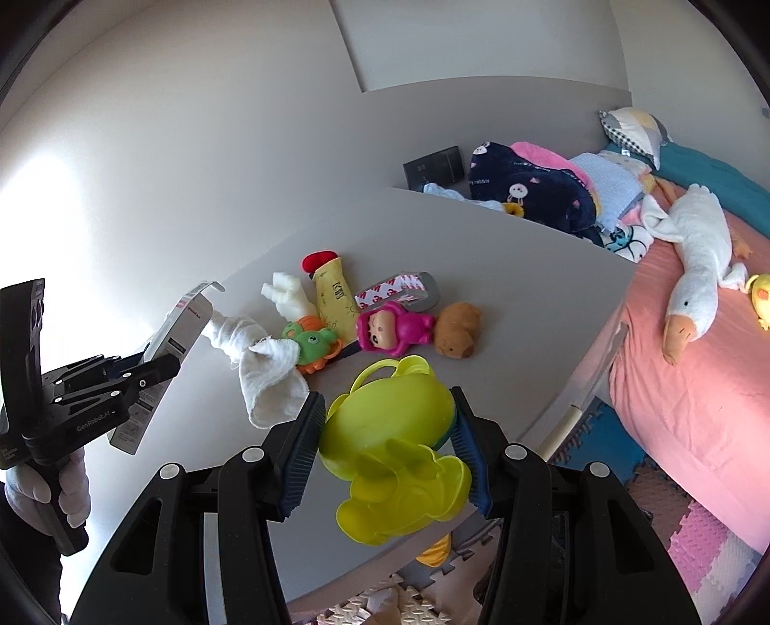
When the knotted white cloth @ (267, 364) is dragged toward the photo's centre, which side of it trails, right or left?
[A] left
[B] right
A
If the robot pushed the red cap @ (319, 260) sideways toward the brown plush, would it push to the right or left, as seen by the camera?
[A] right
[B] left
A
With only the camera's flash as light, would the yellow-green toy cup receive less flash light than the brown plush?
[A] no
[B] yes
A
